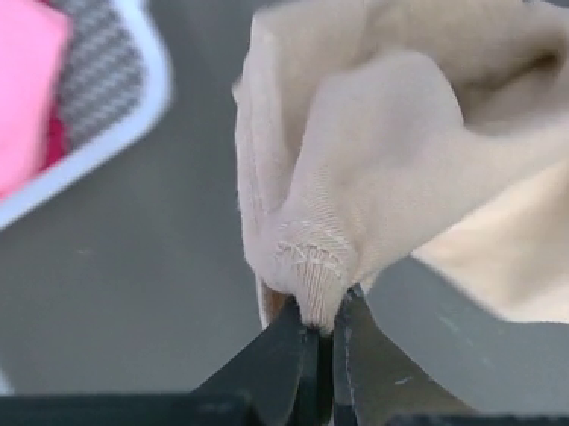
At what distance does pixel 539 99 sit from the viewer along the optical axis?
31.6cm

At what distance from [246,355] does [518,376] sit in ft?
1.155

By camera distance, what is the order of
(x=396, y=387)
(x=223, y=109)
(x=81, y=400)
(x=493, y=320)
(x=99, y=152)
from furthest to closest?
(x=223, y=109) → (x=493, y=320) → (x=99, y=152) → (x=396, y=387) → (x=81, y=400)

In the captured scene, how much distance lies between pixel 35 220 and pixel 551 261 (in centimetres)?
37.7

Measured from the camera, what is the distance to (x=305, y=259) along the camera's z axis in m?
0.130

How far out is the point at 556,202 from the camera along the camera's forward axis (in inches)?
13.28

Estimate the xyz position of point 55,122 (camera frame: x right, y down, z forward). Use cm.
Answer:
(-16.7, -6.7, 44.4)

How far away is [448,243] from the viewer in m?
0.349

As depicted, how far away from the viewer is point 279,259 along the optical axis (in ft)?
0.428

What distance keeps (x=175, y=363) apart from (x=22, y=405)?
435 mm

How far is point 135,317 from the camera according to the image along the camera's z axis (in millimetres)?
459

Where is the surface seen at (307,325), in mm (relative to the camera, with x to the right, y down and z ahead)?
(4, 21, 110)

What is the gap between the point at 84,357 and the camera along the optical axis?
0.471 m

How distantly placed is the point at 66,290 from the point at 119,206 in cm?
8.0

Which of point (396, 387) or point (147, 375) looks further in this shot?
point (147, 375)

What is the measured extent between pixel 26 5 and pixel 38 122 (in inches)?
3.14

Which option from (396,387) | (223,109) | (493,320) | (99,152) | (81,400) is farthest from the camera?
(223,109)

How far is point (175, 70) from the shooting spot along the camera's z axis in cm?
43.9

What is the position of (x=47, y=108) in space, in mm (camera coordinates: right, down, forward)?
(-167, -74, 430)

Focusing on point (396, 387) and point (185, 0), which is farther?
point (185, 0)

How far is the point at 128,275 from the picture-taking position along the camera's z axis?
45.8 centimetres

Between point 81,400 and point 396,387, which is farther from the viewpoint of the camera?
point 396,387

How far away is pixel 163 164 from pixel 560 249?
28.0cm
